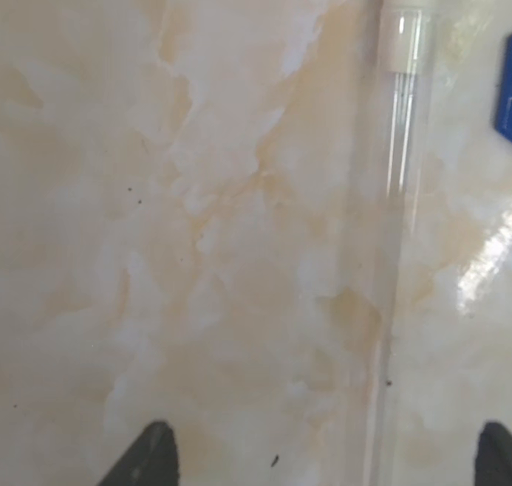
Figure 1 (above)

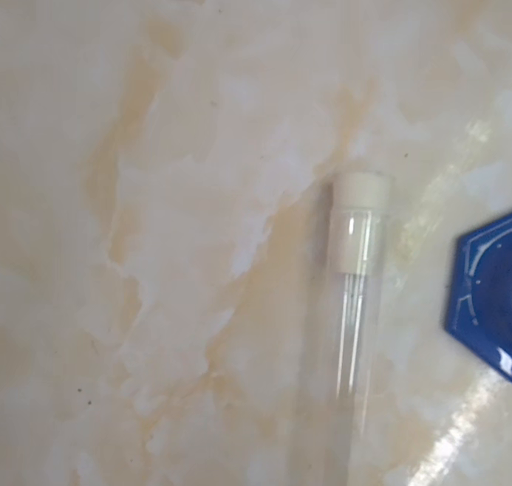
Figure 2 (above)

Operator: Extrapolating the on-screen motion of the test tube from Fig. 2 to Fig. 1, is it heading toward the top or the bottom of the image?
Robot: The top.
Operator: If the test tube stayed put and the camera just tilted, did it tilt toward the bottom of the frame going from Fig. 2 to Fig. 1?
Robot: Yes.
